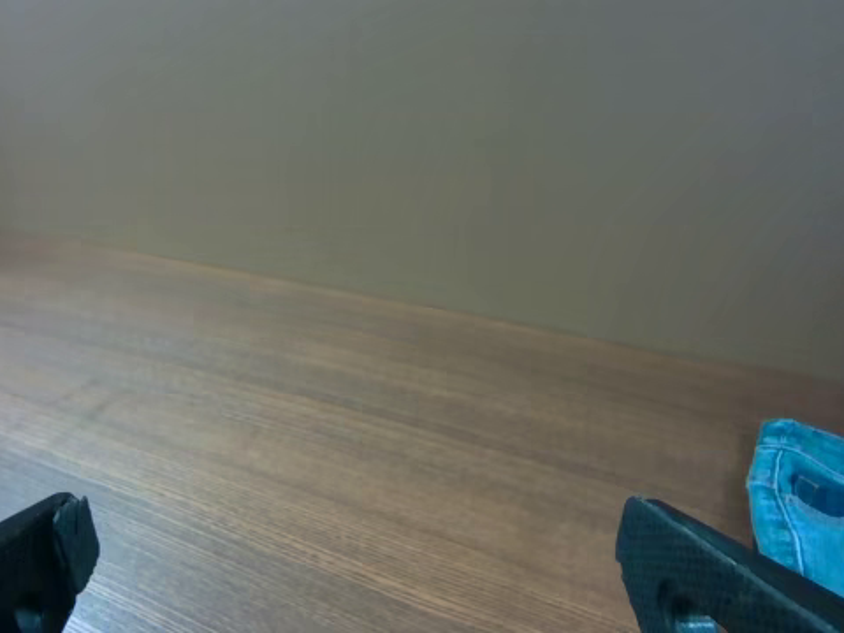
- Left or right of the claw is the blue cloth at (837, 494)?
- right
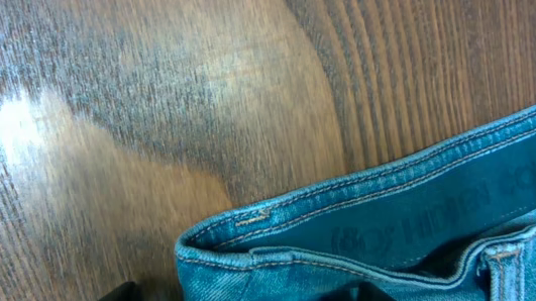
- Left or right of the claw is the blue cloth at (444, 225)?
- right
